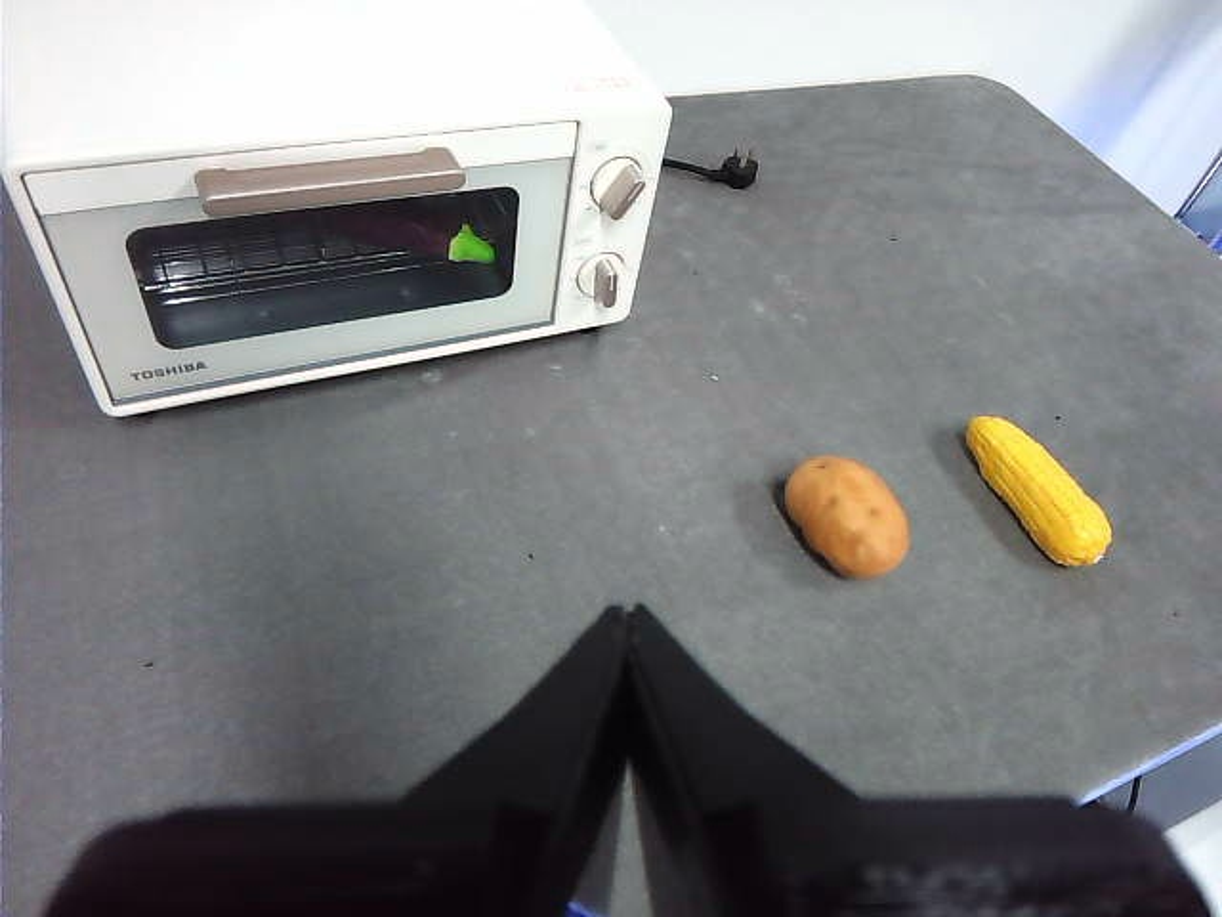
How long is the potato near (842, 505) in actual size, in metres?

0.090 metres.

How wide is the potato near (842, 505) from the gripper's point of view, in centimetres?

6.2 centimetres.

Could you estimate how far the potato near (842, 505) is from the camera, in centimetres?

55.2 centimetres.

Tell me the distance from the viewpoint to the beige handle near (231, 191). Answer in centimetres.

43.3 centimetres.

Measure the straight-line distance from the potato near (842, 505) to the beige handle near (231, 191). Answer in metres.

0.390 metres.

